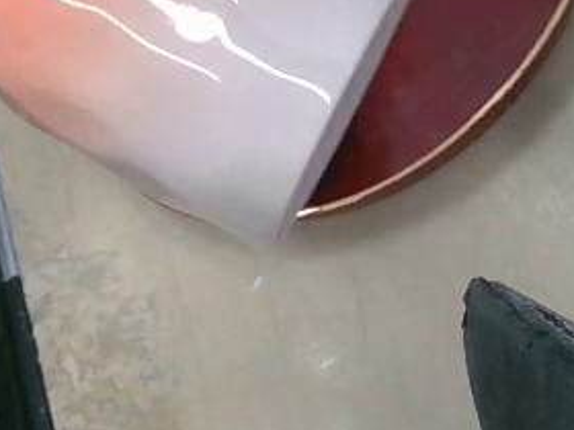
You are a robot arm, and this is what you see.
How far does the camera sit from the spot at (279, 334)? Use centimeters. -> It's 42.3 cm away.
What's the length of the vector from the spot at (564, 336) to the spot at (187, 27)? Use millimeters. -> Roughly 106 mm in a straight line.
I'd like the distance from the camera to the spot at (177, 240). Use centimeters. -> The spot at (177, 240) sits about 47.4 cm away.
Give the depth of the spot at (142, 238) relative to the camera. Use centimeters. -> That's 48.7 cm.
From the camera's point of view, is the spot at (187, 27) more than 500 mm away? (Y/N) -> N
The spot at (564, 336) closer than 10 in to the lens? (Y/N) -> Y
